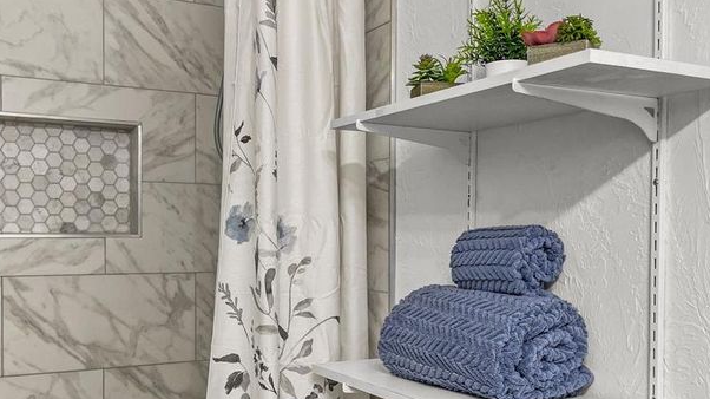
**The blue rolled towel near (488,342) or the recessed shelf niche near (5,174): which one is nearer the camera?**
the blue rolled towel

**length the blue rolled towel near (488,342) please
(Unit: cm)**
roughly 34.6 centimeters

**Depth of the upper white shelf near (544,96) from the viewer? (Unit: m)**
roughly 1.779 meters

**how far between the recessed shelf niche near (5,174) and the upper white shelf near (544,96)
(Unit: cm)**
roughly 174.3 centimeters

